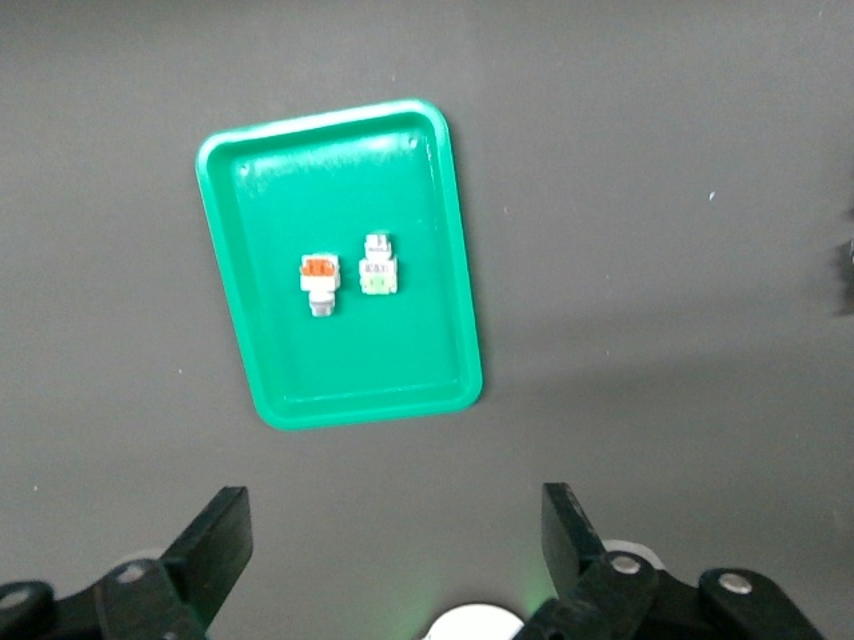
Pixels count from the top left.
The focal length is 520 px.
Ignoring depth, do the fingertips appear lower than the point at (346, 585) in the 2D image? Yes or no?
No
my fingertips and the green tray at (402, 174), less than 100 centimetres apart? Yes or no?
Yes
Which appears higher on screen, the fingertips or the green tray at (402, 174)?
The green tray at (402, 174)
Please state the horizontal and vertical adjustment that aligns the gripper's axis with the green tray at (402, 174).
2.1 centimetres left / 18.8 centimetres up
